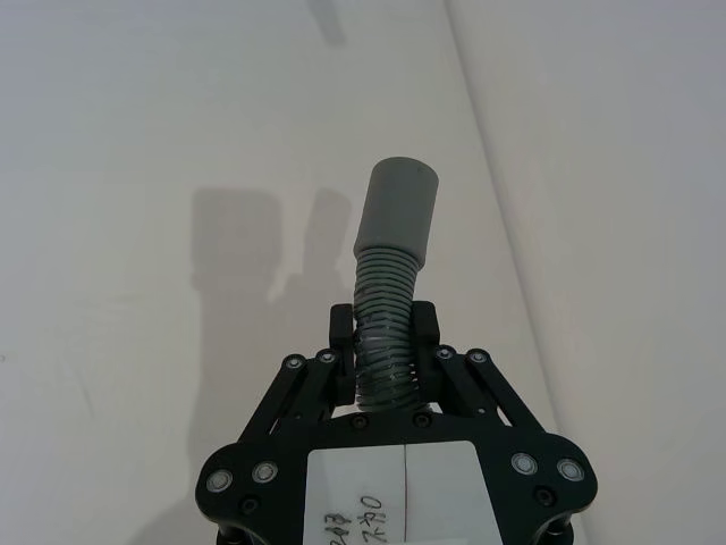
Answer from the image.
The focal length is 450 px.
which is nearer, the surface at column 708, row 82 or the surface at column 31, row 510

the surface at column 31, row 510

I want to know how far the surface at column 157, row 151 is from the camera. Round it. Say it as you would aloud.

twenty-four centimetres

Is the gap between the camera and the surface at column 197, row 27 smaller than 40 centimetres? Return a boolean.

true

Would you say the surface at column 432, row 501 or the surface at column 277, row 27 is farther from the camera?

the surface at column 277, row 27

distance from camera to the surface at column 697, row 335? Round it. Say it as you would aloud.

thirty-three centimetres

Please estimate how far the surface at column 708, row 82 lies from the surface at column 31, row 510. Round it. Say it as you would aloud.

forty-six centimetres

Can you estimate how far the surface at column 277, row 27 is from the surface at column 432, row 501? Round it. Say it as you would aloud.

thirty-one centimetres

